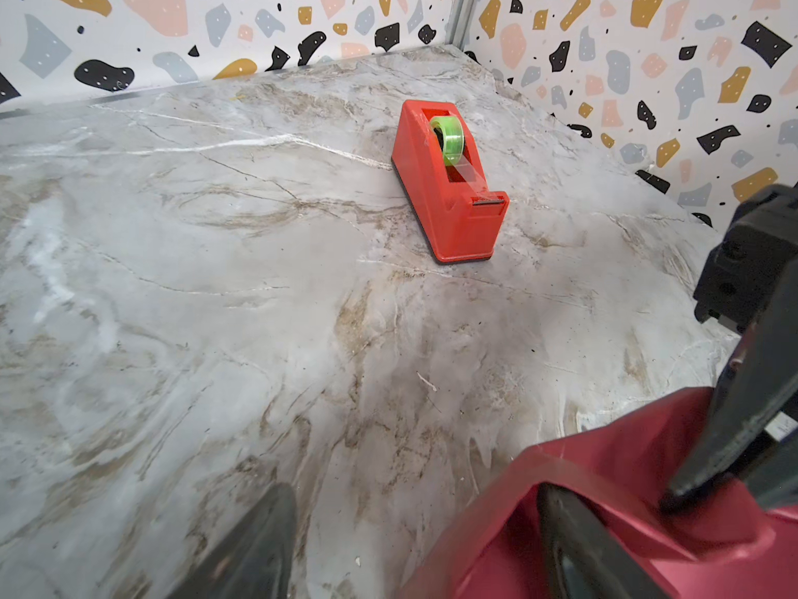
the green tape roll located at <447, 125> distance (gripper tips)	0.303 m.
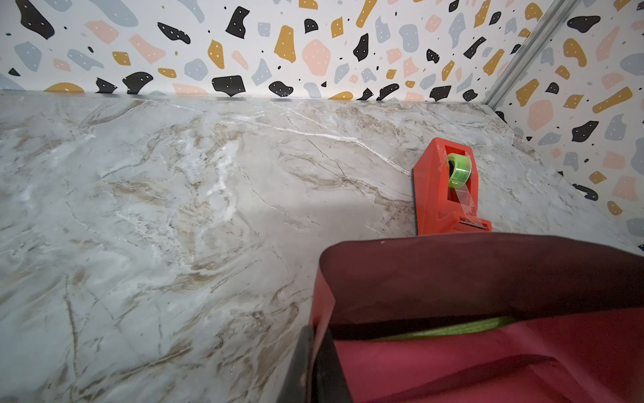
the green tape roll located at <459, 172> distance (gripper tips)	0.281 m.
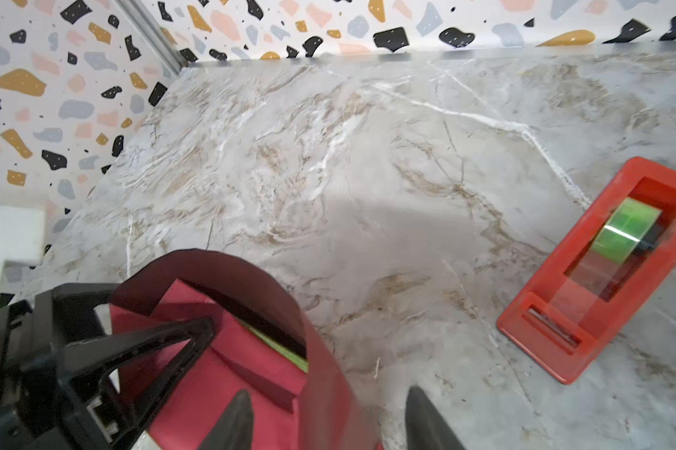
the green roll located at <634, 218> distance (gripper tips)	0.237 m.
